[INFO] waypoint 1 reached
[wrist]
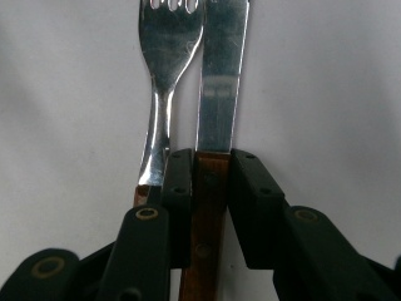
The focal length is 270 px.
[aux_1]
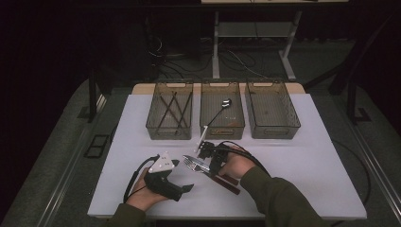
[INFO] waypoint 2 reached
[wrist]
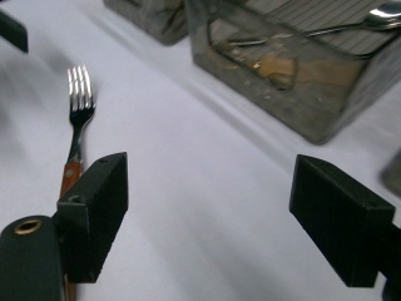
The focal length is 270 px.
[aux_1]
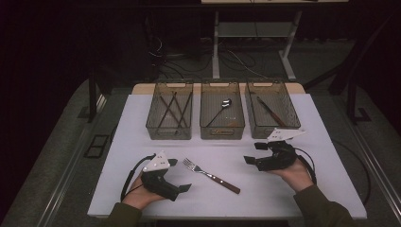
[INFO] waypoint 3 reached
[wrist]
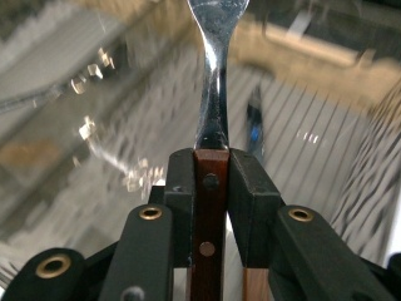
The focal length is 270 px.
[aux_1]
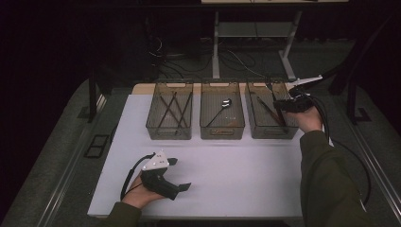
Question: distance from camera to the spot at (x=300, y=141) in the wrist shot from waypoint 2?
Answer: Approx. 206 mm.

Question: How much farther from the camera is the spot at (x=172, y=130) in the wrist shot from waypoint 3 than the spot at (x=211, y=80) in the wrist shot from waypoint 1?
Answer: 146 mm.

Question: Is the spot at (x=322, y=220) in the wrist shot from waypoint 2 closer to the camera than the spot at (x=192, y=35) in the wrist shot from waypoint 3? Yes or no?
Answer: Yes.

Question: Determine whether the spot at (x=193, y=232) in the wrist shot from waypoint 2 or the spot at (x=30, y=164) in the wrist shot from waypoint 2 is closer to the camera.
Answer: The spot at (x=193, y=232) in the wrist shot from waypoint 2.

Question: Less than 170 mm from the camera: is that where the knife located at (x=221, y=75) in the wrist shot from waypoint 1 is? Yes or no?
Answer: Yes.

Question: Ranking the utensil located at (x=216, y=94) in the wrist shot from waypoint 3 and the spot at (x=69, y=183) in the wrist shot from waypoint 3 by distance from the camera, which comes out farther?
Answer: The spot at (x=69, y=183) in the wrist shot from waypoint 3.

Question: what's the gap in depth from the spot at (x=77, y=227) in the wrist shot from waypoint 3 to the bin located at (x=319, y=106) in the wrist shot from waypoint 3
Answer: Approx. 56 mm.

